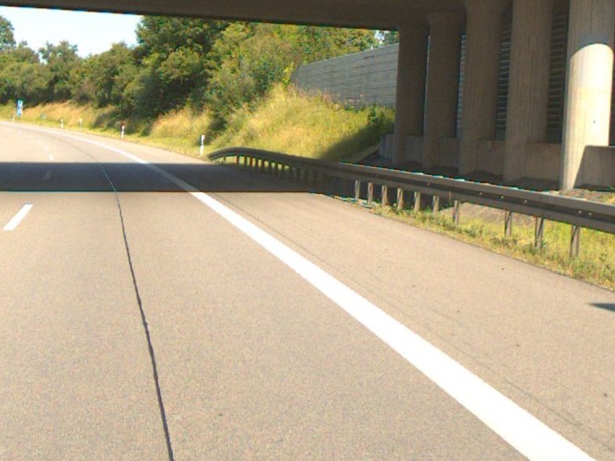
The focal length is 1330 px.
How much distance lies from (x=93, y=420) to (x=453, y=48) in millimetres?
32298

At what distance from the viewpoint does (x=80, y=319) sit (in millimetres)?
10616

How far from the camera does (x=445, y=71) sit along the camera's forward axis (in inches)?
1509

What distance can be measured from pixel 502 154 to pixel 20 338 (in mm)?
24157

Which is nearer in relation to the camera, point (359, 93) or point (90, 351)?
point (90, 351)

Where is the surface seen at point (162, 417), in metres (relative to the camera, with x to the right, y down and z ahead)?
(-0.78, 0.95, 7.12)

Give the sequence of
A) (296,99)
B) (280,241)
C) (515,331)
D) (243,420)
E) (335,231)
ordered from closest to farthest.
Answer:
(243,420), (515,331), (280,241), (335,231), (296,99)

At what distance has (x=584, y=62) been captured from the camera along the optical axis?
2750 centimetres

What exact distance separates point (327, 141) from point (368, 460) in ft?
154

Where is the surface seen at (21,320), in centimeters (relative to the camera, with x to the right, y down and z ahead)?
(-226, 68, 1045)

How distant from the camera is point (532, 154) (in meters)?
30.7

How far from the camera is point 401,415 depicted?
744 centimetres

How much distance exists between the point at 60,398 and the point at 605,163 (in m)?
20.5

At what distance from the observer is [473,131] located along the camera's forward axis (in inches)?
1372

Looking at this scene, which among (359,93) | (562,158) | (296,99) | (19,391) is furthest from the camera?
(296,99)

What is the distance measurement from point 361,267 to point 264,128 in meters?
55.0

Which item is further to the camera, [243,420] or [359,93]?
[359,93]

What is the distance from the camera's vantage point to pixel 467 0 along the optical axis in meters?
34.8

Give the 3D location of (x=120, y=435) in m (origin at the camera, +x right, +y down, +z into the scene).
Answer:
(-0.95, 0.99, 6.75)

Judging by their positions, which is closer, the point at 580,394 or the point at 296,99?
the point at 580,394

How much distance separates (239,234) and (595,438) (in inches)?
488

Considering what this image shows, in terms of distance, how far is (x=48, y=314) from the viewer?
10857 mm

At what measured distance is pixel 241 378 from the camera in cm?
824
